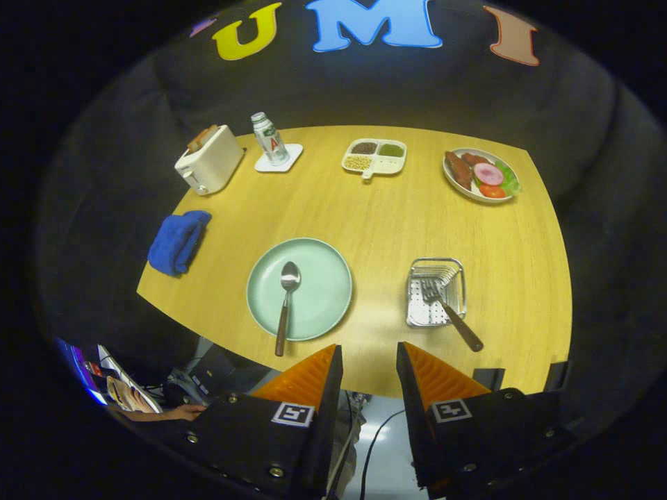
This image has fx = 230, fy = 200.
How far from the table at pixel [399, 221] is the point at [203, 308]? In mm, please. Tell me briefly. About 483 millimeters.
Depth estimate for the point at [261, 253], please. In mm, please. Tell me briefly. That's 478 millimeters.
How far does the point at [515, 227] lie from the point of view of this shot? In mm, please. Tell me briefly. Somewhere near 372 millimeters.
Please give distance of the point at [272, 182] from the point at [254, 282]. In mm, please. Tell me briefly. Best guess: 331 millimeters.
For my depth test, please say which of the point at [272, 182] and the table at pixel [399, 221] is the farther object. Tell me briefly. The point at [272, 182], by depth.
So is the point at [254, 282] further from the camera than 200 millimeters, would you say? yes
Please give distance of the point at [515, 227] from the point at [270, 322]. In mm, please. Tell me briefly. Just about 544 millimeters.
